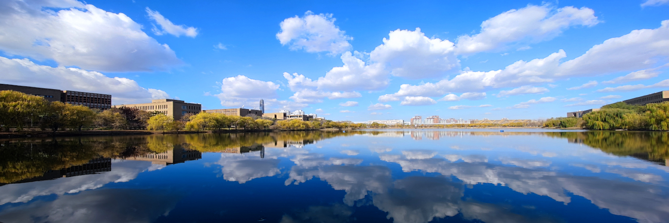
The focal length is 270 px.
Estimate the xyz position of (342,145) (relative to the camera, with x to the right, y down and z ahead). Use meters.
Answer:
(0.90, 3.83, 30.19)

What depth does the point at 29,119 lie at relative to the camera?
43.3 metres

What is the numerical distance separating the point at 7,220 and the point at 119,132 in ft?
202

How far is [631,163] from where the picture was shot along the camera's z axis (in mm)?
15539

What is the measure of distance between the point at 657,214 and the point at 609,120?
280ft

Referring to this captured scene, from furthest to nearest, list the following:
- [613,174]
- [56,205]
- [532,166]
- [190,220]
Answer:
[532,166] > [613,174] > [56,205] > [190,220]

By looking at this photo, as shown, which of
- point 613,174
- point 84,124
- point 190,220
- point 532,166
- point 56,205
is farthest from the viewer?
point 84,124

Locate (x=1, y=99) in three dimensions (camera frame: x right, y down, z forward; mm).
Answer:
(-44670, -1659, 36156)

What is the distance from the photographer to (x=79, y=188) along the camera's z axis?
9914 millimetres

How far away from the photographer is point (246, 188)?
32.7 ft

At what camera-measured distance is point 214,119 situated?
72.6 meters

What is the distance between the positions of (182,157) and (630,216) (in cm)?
2223

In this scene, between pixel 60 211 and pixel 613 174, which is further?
pixel 613 174

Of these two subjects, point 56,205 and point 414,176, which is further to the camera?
point 414,176

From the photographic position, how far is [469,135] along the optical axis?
60750 millimetres

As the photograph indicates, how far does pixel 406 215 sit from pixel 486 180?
239 inches

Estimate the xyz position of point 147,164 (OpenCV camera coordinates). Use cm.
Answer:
(-1114, 314, 1606)

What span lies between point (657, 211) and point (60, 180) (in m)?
20.8

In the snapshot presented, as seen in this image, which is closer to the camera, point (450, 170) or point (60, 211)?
point (60, 211)

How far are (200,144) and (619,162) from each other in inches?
1429

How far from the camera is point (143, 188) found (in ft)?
32.8

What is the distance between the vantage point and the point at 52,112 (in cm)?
4375

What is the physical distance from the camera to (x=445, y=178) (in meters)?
11.6
